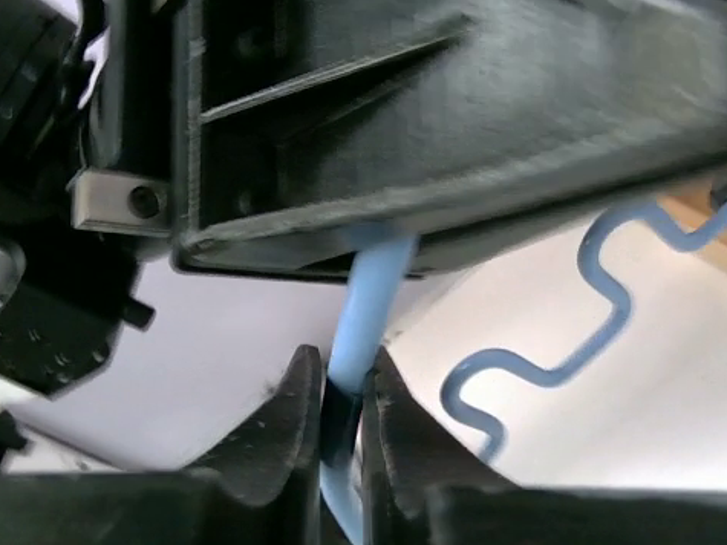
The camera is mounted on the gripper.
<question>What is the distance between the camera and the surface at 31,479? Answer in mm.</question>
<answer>Approx. 35 mm.</answer>
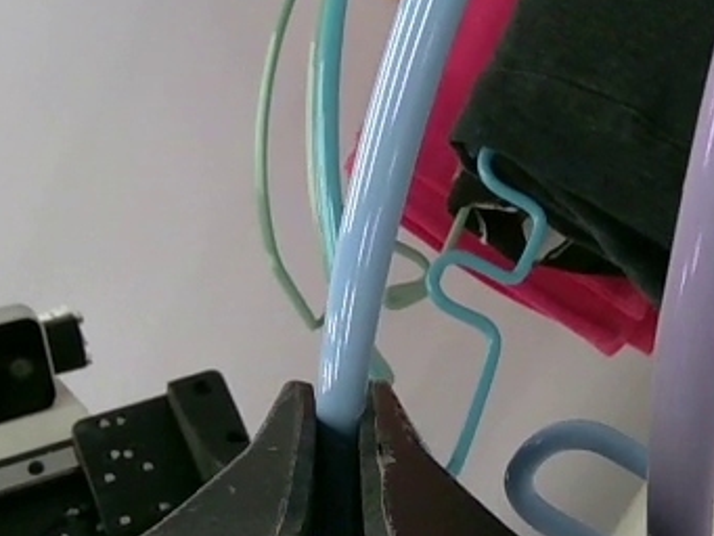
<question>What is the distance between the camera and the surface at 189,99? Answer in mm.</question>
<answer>Approx. 676 mm.</answer>
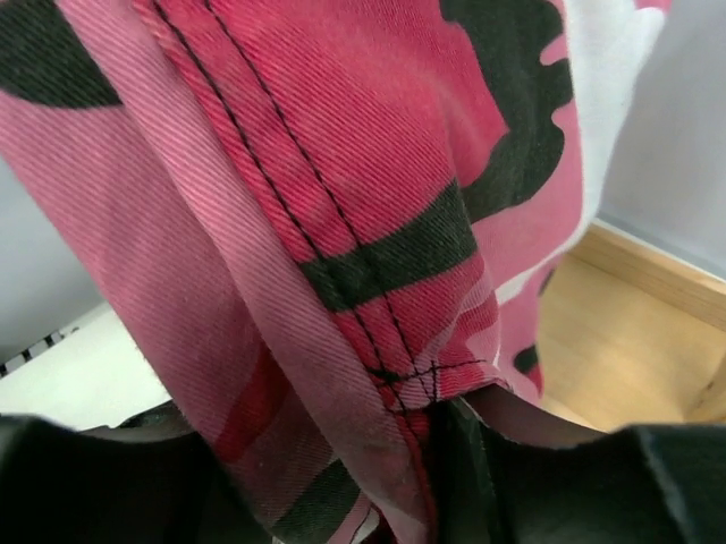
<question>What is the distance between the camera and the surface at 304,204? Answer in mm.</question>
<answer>Approx. 78 mm.</answer>
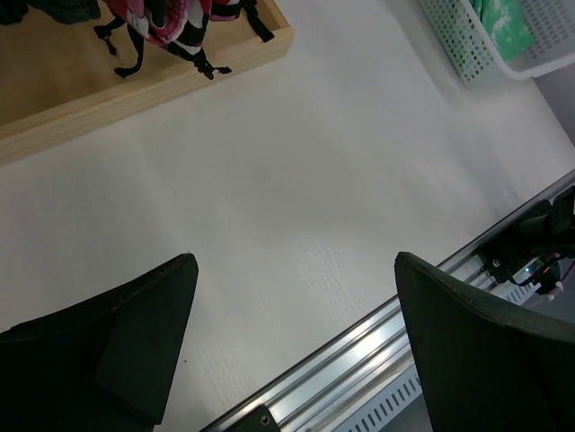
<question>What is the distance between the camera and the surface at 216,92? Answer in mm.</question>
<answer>Approx. 508 mm.</answer>
